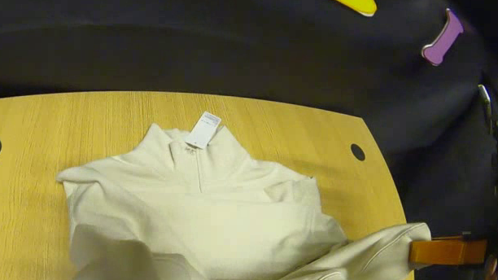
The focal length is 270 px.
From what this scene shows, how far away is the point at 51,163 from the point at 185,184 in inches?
6.62

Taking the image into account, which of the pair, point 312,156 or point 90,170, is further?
point 312,156

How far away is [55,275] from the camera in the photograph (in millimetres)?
165

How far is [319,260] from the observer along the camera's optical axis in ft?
0.887

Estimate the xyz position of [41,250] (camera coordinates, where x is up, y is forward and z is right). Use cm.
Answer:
(-12.2, 17.4, -20.0)

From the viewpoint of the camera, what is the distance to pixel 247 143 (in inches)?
14.94

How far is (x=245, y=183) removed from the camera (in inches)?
12.46

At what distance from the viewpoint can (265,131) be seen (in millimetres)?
417

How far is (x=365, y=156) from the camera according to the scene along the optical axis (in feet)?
1.688

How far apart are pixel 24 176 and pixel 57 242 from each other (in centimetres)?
10.7

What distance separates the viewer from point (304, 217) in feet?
1.035

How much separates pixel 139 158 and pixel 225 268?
0.554ft

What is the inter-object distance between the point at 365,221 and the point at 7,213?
1.686ft

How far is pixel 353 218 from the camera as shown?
381 mm

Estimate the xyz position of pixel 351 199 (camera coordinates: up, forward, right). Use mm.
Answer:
(-97, 407, 180)

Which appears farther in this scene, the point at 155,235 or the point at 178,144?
the point at 178,144

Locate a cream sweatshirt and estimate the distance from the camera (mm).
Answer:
(211,227), 261 mm
